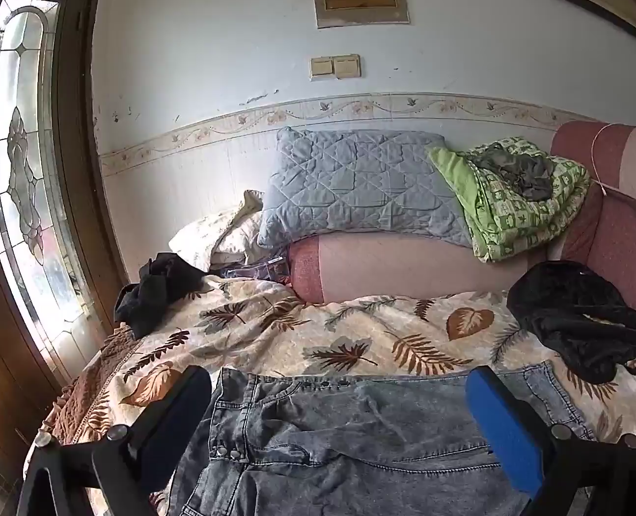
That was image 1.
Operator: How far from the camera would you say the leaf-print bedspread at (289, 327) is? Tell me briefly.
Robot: Around 72.9 centimeters.
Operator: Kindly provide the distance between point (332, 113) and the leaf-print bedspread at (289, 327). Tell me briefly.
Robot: Somewhere around 72.9 centimeters.
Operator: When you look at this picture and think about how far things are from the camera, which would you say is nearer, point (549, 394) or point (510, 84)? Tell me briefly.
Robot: It's point (549, 394).
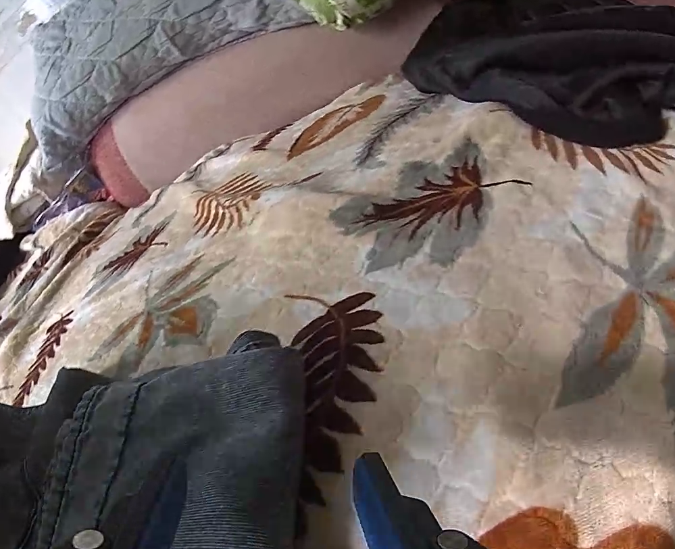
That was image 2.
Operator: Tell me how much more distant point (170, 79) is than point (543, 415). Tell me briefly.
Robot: It's 49.6 centimeters farther away.
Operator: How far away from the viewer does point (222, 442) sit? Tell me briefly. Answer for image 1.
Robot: About 38.5 centimeters.
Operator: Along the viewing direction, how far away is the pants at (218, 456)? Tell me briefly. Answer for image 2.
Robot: Depth: 17.3 centimeters.
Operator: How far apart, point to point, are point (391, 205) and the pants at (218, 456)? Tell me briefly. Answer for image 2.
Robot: Estimated: 22.7 centimeters.
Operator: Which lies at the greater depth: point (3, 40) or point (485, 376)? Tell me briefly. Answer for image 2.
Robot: Probably point (3, 40).
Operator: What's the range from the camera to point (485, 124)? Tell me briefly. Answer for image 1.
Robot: Roughly 89.4 centimeters.
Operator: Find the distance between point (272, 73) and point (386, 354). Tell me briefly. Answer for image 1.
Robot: About 98.9 centimeters.
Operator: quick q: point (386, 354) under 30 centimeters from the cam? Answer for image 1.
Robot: No.
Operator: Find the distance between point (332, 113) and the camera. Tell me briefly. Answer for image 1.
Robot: Its depth is about 96.7 centimeters.
